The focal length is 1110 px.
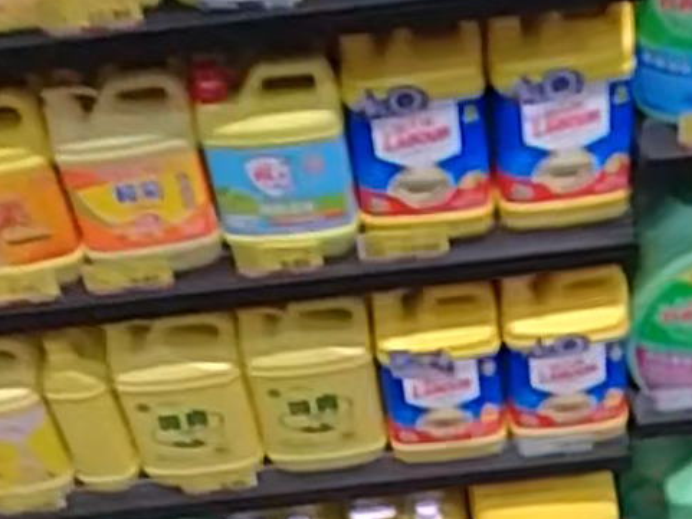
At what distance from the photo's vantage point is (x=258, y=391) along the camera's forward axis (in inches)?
52.29

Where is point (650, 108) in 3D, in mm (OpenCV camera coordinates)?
(313, -155, 1131)

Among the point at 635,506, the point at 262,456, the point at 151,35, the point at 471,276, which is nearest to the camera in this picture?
the point at 151,35

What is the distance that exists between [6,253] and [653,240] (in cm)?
70.5

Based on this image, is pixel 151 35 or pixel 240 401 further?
pixel 240 401

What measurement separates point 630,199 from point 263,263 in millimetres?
404

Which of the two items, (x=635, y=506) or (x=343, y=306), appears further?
(x=635, y=506)

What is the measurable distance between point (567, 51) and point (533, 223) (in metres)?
0.198

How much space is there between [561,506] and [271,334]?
0.468 metres

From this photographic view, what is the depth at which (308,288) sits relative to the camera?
48.53 inches

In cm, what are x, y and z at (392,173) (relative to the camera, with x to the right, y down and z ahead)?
(4.8, -9.0, 116.6)

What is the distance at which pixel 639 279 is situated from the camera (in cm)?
128.3

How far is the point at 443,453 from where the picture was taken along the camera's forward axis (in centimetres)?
139.6

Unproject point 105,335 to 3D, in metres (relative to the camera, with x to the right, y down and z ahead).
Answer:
(-0.269, 0.086, 1.270)

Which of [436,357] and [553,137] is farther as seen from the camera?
[436,357]

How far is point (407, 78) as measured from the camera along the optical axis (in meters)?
1.103

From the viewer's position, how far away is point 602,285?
48.96 inches

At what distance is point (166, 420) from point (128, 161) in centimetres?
36.5

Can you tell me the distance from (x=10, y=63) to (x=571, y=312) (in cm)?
64.8

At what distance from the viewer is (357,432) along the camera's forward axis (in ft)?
4.488

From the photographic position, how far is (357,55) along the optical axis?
41.58 inches

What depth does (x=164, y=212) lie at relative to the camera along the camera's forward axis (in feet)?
3.842

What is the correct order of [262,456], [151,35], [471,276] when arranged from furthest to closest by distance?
[262,456], [471,276], [151,35]
